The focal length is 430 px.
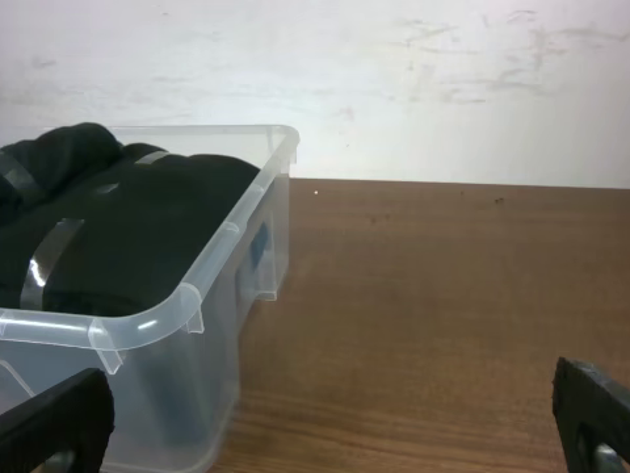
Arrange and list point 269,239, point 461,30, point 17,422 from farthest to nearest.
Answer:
1. point 461,30
2. point 269,239
3. point 17,422

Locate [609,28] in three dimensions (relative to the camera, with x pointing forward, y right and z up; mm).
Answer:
(469, 328, 232)

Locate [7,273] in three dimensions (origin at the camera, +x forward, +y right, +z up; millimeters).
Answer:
(225, -164, -20)

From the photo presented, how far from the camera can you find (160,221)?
25.3 cm

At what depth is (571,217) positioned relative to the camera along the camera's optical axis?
0.502m

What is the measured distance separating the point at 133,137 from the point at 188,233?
220 mm

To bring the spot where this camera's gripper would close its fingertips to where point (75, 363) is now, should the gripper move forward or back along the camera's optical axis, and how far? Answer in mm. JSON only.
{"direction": "forward", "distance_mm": 105}

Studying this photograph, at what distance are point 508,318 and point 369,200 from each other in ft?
0.837

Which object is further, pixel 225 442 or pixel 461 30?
pixel 461 30

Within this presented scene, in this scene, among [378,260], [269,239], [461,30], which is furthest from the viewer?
[461,30]

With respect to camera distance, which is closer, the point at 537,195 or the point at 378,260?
the point at 378,260

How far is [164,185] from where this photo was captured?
11.10 inches

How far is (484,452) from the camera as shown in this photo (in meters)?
0.259

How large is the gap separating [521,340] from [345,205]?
11.10 inches

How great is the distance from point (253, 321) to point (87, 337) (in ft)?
0.662

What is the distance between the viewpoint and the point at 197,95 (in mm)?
605

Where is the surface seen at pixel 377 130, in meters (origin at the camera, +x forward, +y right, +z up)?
(0.580, 0.085, 0.144)

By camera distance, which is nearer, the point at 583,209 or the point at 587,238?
the point at 587,238

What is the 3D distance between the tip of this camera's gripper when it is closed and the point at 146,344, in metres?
0.111

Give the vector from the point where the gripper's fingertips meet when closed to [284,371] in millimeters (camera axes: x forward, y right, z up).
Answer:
(228, -23, -68)

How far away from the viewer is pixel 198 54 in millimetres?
575

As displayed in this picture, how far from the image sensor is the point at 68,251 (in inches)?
8.77

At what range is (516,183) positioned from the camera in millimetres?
581

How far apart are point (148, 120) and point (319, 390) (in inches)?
20.00

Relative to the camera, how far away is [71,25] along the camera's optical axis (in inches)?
23.19

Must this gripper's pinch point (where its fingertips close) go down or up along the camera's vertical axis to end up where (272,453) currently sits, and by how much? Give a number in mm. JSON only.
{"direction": "down", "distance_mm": 101}

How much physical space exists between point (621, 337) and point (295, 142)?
308 millimetres
